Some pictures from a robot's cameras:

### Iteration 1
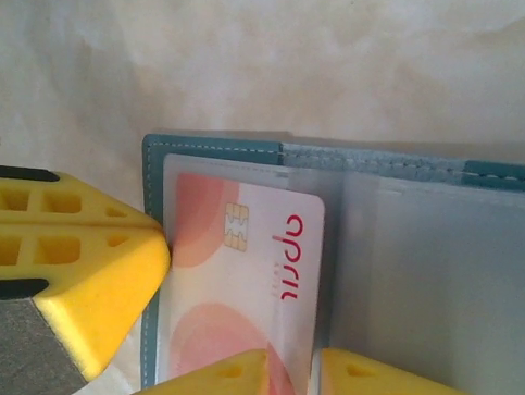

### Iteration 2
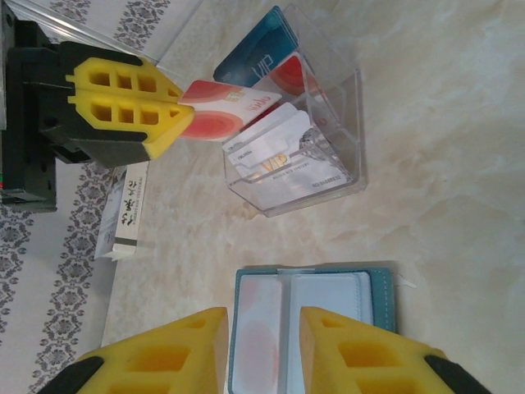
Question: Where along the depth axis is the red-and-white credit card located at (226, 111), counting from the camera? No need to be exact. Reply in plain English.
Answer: 202 mm, roughly.

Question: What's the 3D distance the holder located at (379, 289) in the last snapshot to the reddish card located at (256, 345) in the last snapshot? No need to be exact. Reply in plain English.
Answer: Somewhere around 120 mm.

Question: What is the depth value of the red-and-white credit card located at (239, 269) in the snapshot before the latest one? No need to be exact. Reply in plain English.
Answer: The camera is 106 mm from the red-and-white credit card located at (239, 269) in the snapshot before the latest one.

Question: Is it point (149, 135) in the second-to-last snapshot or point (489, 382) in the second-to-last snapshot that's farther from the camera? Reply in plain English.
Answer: Point (149, 135) in the second-to-last snapshot is the farther one.

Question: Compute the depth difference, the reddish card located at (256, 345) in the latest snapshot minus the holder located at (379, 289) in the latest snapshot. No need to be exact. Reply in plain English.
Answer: 73 mm behind.

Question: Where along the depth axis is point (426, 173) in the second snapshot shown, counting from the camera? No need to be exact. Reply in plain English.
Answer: The depth is 178 mm.

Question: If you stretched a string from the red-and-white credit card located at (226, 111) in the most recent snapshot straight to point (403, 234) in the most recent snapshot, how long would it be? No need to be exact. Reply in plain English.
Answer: Around 129 mm.

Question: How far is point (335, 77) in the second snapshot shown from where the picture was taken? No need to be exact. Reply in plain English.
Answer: Maybe 234 mm.

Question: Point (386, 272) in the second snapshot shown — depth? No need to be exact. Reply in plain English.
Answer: It's 178 mm away.

